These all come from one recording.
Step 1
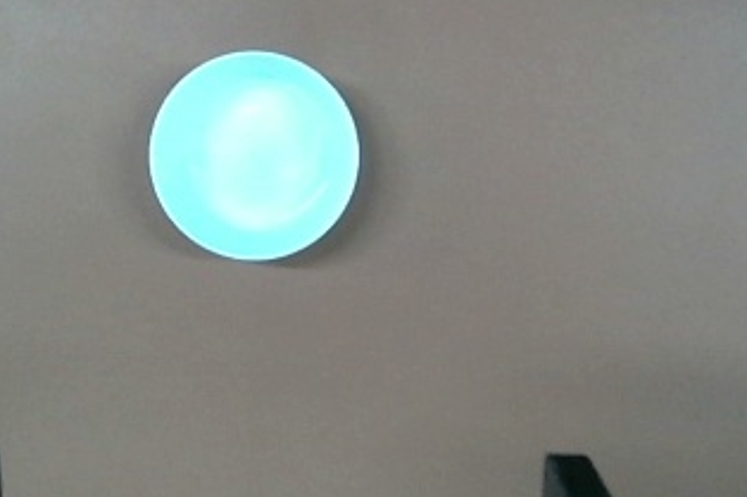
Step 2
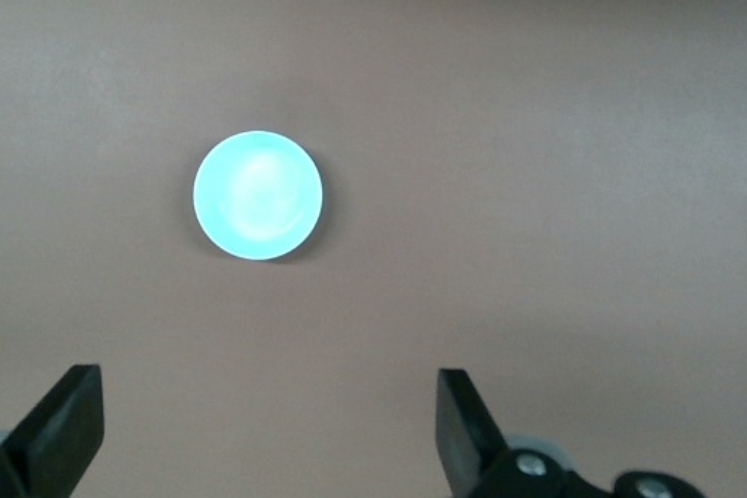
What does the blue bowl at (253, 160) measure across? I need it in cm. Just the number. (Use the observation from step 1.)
12.4

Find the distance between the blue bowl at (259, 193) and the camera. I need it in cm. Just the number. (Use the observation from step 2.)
56.8

